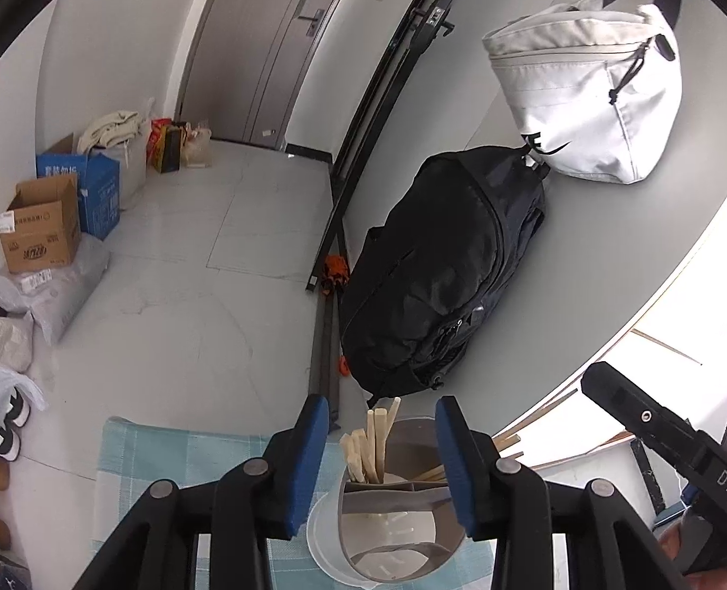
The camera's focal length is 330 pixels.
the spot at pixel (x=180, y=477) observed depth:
25.1 centimetres
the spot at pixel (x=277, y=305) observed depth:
105.9 centimetres
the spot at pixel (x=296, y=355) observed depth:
94.0 centimetres
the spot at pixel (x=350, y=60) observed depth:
176.8 centimetres
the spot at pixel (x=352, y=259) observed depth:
127.2 centimetres
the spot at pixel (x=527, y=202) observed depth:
38.4 centimetres
